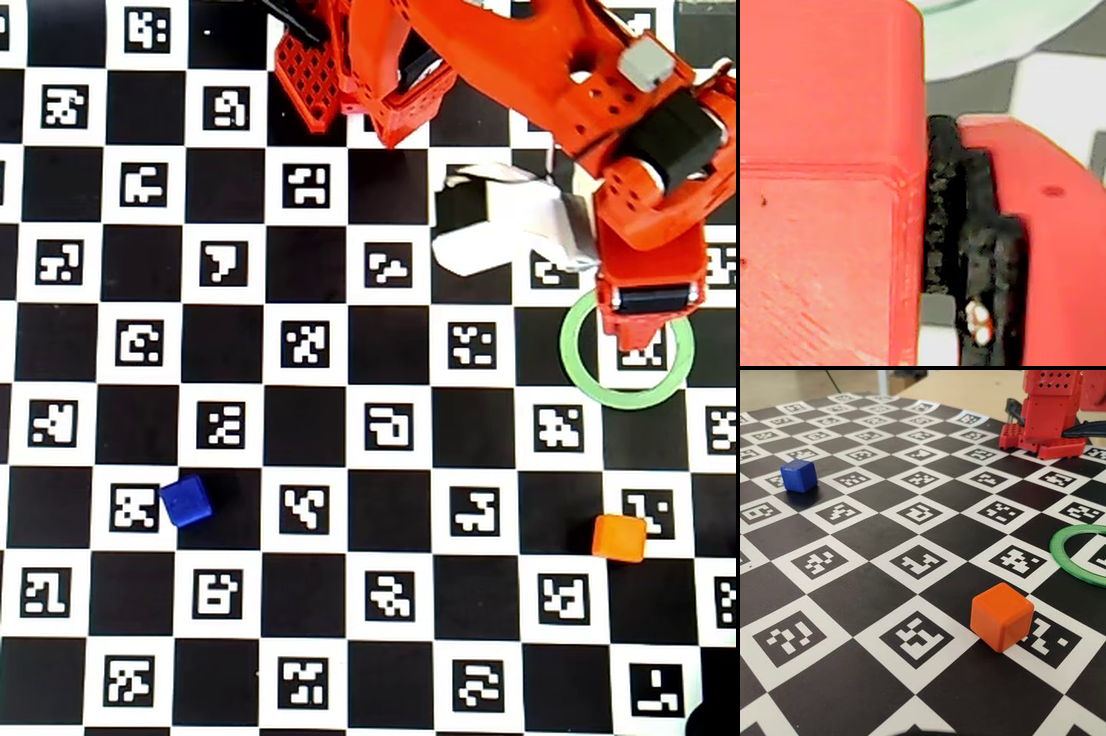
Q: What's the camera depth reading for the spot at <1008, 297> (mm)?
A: Close to 92 millimetres.
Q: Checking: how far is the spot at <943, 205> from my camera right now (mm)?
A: About 108 millimetres from the camera.
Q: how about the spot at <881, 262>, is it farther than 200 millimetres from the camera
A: No.
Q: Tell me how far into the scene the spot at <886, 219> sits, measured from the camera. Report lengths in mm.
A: Roughly 99 millimetres from the viewpoint.
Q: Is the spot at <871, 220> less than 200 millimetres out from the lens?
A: Yes.
